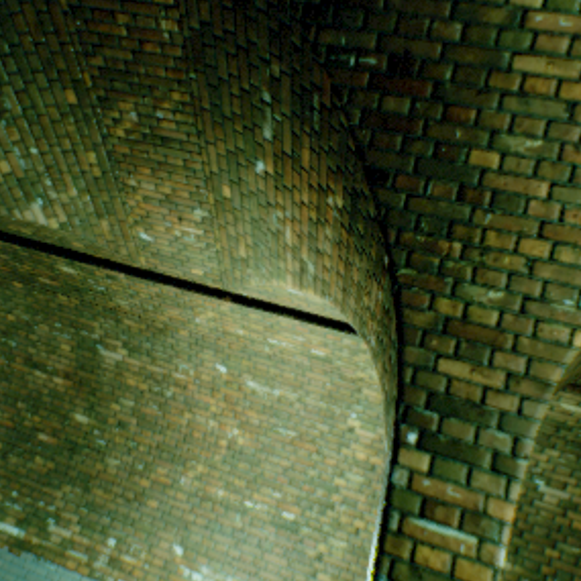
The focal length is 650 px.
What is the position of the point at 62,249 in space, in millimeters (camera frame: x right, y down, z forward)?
(-2428, -441, 6651)

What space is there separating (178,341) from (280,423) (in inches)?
57.9

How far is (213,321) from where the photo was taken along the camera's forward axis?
263 inches

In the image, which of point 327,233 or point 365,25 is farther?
point 327,233

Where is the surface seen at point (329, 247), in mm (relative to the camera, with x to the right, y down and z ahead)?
(233, -294, 4342)

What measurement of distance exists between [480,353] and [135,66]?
2934 mm

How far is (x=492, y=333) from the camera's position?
317cm

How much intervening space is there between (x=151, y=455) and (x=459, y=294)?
559 centimetres

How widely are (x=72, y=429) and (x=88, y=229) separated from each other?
3179 millimetres

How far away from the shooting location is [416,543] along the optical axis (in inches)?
110

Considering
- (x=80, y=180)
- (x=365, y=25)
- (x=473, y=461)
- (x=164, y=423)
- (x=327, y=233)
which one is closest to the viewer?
(x=473, y=461)

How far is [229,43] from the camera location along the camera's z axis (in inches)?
152

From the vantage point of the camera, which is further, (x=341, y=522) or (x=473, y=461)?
(x=341, y=522)

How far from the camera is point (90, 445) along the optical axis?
26.1ft

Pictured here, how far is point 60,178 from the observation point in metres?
5.41

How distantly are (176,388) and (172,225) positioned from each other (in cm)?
262

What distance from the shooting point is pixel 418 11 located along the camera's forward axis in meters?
3.15

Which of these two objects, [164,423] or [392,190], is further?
[164,423]

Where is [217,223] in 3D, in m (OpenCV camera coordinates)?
(-0.65, -0.59, 5.49)

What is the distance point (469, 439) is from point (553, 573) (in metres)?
4.97

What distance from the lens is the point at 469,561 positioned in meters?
2.75

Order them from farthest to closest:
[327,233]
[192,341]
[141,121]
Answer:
[192,341]
[141,121]
[327,233]

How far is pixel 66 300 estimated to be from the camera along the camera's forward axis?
755 cm
